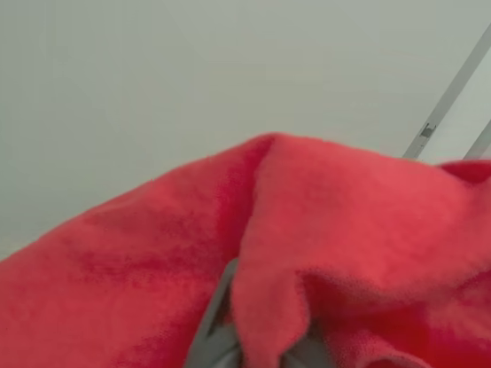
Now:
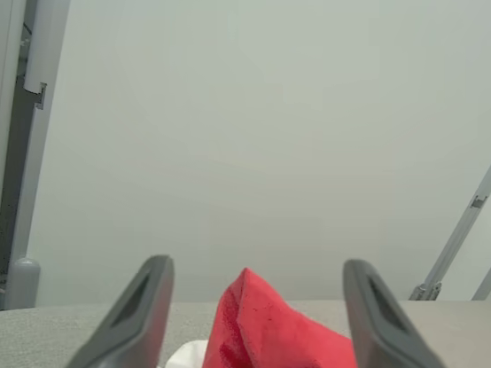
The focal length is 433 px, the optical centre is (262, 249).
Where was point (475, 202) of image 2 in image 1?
[425, 131]
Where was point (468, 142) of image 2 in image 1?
[427, 62]
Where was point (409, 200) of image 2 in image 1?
[358, 124]
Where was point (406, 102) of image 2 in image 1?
[368, 4]
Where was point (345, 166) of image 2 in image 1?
[292, 77]
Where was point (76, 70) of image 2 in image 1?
out of view
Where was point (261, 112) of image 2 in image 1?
out of view
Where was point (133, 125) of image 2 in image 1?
out of view
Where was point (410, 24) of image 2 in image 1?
out of view
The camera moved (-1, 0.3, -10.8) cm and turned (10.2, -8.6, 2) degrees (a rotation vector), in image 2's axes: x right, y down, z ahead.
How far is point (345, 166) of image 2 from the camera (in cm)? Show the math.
Same point in image 1: (292, 77)
Lens distortion: small
Corrected for the turn = (292, 77) rotated by (-10.2, 8.6, -2) degrees = (351, 157)
Disparity in y = 157 − 166 = -9 px, too small to triangulate
Depth ≈ 86.8 cm
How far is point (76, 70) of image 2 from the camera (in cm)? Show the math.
Same point in image 1: out of view, so can't triangulate
Depth ≈ 54.7 cm
